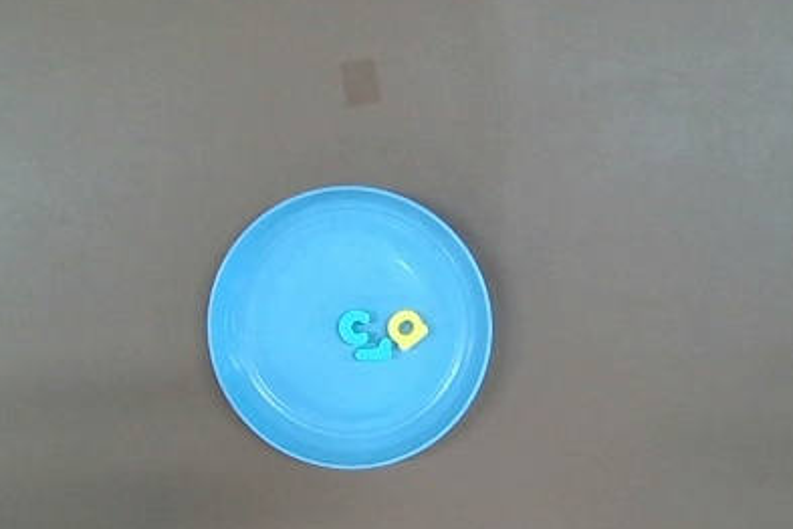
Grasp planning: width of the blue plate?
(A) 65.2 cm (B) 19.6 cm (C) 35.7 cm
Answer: B
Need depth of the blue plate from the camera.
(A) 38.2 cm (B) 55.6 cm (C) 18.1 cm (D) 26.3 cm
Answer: B
